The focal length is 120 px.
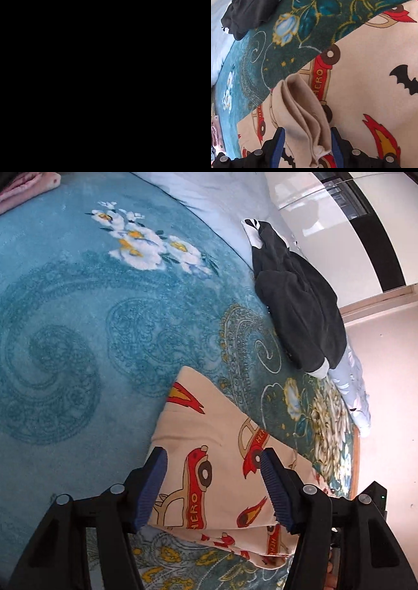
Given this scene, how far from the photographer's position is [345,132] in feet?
0.361

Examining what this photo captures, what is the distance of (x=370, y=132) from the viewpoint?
95 millimetres

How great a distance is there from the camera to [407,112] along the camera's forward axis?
0.253 feet

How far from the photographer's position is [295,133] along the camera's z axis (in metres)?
0.110

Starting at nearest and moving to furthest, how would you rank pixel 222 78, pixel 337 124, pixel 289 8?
pixel 337 124 → pixel 289 8 → pixel 222 78

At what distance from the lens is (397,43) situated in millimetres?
87

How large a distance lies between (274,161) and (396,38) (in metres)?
0.148

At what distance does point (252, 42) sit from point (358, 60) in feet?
0.903

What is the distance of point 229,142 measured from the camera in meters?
0.351

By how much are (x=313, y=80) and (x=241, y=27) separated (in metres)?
0.305

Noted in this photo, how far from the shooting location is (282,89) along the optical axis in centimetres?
12.6

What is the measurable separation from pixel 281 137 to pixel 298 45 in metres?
0.131

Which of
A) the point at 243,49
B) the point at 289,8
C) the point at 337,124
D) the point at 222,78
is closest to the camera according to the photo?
the point at 337,124

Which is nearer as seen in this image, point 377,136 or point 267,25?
point 377,136

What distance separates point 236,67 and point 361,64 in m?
0.369

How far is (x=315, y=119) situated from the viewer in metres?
0.112

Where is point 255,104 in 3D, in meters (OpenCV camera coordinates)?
(-0.126, 0.042, 0.228)

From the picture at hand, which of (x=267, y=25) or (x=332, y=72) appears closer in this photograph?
(x=332, y=72)

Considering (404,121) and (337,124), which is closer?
(404,121)

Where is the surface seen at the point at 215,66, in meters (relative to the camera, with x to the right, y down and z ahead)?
(-0.517, -0.113, 0.463)

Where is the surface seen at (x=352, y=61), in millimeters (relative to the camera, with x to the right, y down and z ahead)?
(38, -23, 115)

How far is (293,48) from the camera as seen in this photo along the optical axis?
177 mm

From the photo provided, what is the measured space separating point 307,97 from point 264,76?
0.426ft
